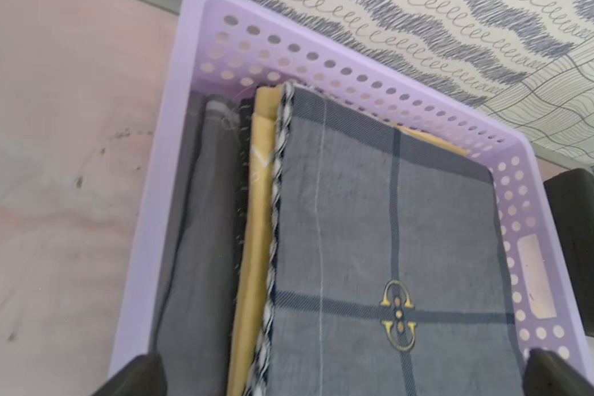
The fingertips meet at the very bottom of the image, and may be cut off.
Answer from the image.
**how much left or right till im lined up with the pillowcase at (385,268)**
Should be 2.6 cm to the right.

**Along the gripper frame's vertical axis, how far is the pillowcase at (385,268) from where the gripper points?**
It's 8.1 cm down.

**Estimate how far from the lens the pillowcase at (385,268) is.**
Maybe 24.4 cm.

